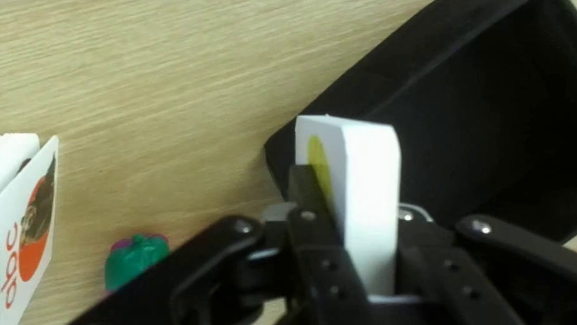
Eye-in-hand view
what depth is the book near 373,189 at
Answer in m. Answer: 0.12 meters
How much distance lies between the spot at pixel 185,206 and the book near 373,189, point to point in m? Answer: 0.21 meters
Estimate depth: the spot at pixel 185,206. Answer in m. Answer: 0.31 meters
depth of the spot at pixel 308,275
Answer in m. Answer: 0.10 meters
